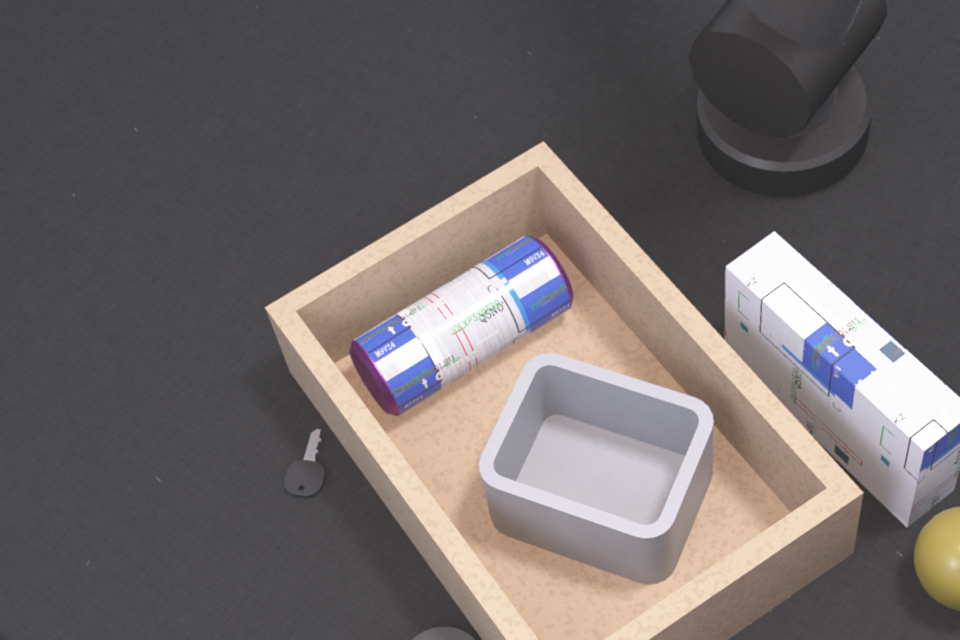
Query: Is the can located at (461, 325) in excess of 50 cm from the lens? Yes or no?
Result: yes
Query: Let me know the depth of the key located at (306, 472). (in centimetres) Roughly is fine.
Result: The camera is 105 cm from the key located at (306, 472).
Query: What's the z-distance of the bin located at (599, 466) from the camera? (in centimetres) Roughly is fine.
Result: Around 103 cm.
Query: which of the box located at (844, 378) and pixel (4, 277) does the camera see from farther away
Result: The farther one is pixel (4, 277).
